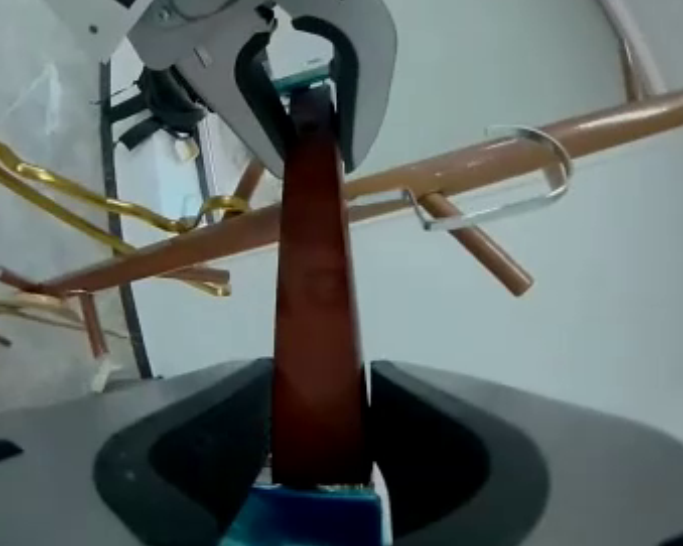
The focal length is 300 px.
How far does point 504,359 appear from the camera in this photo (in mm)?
987

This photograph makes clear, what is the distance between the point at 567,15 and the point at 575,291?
119.2cm

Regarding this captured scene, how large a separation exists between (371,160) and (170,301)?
106.1 cm

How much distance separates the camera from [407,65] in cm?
108.3

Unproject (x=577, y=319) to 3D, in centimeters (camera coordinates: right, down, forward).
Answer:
(79.9, 18.5, 91.7)

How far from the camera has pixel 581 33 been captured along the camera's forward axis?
0.878m

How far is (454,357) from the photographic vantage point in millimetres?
1021

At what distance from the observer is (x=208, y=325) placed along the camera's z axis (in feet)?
3.918

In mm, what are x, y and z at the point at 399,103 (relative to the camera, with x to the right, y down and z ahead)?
(253, -690, 1121)

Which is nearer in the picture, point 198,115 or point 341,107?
point 341,107

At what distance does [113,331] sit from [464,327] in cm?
159.2

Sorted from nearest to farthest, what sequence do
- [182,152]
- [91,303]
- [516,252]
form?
[91,303], [516,252], [182,152]

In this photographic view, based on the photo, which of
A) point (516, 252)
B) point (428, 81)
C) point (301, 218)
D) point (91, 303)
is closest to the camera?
point (301, 218)

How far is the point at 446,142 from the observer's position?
1108 millimetres

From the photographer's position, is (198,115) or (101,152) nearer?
(198,115)

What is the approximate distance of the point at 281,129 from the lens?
147 millimetres

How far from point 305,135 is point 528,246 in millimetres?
986

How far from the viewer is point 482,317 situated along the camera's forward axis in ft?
3.213

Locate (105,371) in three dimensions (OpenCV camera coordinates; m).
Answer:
(-1.073, 0.503, 1.188)

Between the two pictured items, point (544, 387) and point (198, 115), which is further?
point (198, 115)

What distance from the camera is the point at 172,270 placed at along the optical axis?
280mm

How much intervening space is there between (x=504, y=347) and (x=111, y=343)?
67.32 inches

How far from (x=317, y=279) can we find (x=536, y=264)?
1026mm
